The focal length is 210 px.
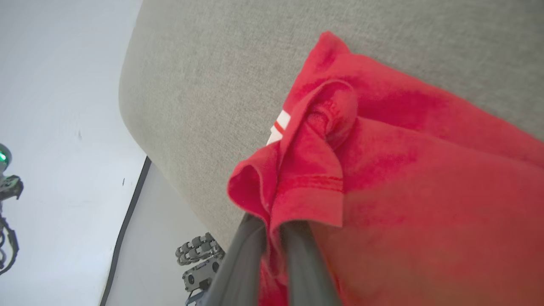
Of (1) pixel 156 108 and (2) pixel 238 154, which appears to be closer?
(2) pixel 238 154

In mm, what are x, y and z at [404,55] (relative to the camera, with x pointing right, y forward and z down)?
(76, 118, -56)

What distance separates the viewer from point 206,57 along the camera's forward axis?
0.731 ft

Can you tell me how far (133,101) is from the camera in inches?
13.16

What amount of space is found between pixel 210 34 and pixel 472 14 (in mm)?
215

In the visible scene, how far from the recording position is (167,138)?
0.266 m

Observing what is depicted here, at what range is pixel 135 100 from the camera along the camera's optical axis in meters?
0.330

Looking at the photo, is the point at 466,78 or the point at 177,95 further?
the point at 177,95

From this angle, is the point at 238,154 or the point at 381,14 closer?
the point at 381,14

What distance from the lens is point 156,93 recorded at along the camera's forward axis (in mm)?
285

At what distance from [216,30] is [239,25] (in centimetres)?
3.4

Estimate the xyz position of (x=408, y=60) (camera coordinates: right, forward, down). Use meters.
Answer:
(0.077, 0.116, -0.052)

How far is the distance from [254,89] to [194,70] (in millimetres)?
96

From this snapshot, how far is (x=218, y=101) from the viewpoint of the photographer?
0.206 metres

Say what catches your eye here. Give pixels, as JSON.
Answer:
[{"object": "garment", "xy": [403, 169]}]

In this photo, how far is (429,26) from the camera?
0.367 feet

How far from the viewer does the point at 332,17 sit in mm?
145

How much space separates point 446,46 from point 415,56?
0.047ft
